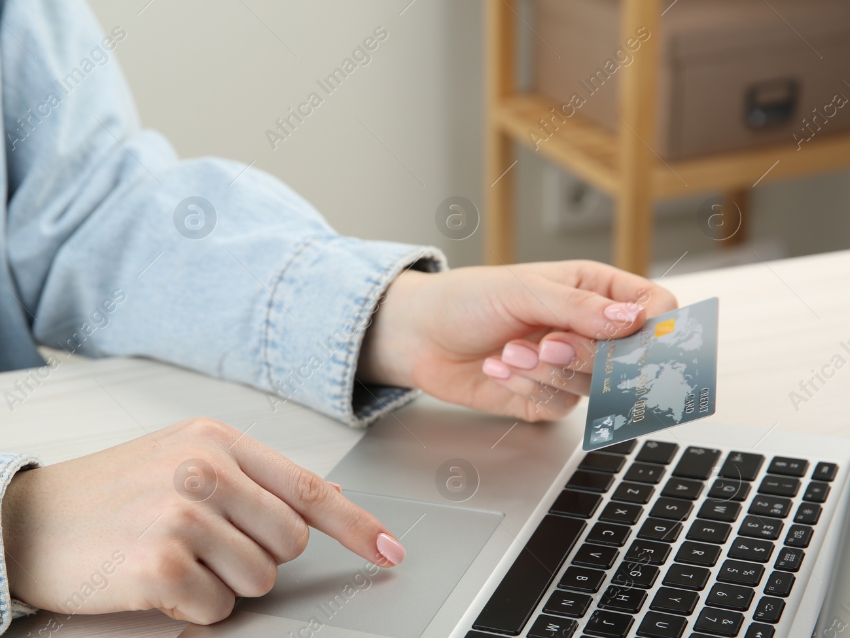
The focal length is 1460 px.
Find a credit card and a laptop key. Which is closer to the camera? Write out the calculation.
Credit card: at (654, 376), depth ≈ 66.5 cm
Laptop key: at (530, 576), depth ≈ 59.6 cm
Comparison: 59.6 < 66.5
Closer: laptop key
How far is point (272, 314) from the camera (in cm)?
79.0
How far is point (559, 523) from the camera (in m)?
0.63
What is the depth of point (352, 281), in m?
0.77
